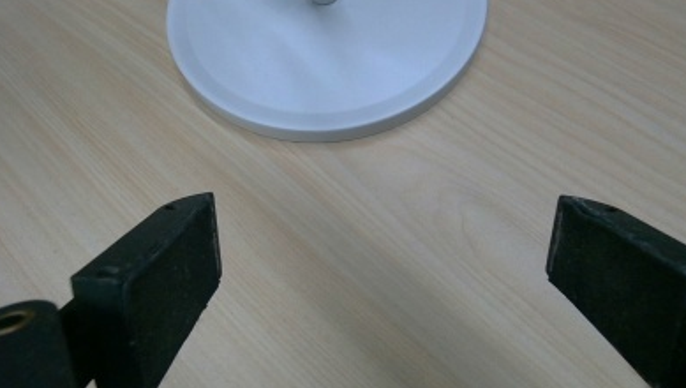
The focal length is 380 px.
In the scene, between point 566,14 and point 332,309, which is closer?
point 332,309

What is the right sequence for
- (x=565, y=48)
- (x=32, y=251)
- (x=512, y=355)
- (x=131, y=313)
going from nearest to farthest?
(x=131, y=313) < (x=512, y=355) < (x=32, y=251) < (x=565, y=48)

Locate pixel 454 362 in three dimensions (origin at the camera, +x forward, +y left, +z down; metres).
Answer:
(0.175, -0.051, 0.077)

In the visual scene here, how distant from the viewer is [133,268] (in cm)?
6.4

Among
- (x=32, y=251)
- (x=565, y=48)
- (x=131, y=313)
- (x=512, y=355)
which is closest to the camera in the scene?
(x=131, y=313)

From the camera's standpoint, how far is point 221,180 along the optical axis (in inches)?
8.48

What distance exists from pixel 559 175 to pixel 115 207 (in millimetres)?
244

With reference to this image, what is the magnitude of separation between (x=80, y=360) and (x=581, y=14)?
304 mm

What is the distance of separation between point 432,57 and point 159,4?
7.68 inches

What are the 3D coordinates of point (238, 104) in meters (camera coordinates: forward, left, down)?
(0.220, 0.060, -0.051)

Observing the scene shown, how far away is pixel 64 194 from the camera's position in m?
0.218

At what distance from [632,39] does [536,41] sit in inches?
2.33

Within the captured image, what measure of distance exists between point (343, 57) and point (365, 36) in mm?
21

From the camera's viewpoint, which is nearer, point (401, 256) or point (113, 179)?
point (401, 256)

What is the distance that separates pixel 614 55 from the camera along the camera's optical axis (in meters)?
0.230

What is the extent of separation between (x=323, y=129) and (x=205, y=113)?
0.251 ft

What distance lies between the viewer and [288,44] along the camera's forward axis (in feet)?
0.773

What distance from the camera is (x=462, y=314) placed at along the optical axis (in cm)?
18.2

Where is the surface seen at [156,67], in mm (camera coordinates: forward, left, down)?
(247, 121, -82)

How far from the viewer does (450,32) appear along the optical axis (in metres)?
0.231

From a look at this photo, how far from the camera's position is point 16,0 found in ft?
0.913

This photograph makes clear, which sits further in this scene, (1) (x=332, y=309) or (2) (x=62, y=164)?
(2) (x=62, y=164)

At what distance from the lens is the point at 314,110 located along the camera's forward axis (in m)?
0.217
